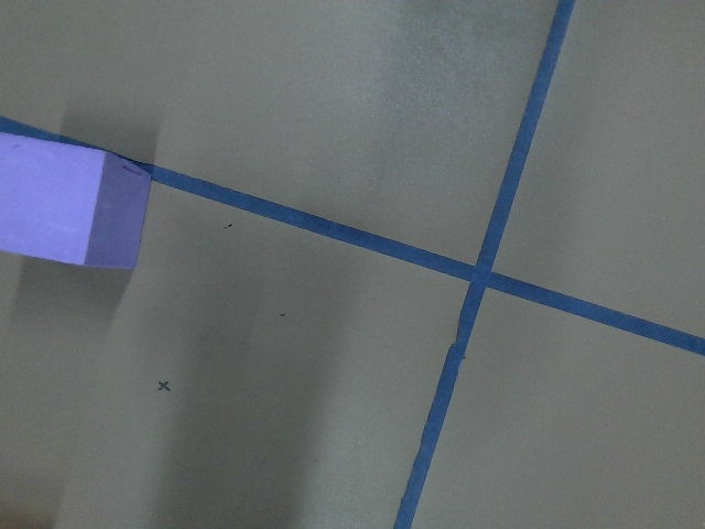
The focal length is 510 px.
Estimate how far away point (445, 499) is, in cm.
31.5
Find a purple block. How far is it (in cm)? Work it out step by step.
Position in the image: (72, 201)
Endpoints: (57, 260), (77, 147)
Size in the image = sqrt((77 - 57)**2 + (260 - 147)**2) = 115 px
Actual size ~ 5.9 cm
Distance = focal length * actual size / size in the image = 510 * 5.9 / 115 = 26.2 cm
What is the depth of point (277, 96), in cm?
32.4
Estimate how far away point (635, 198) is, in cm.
32.3
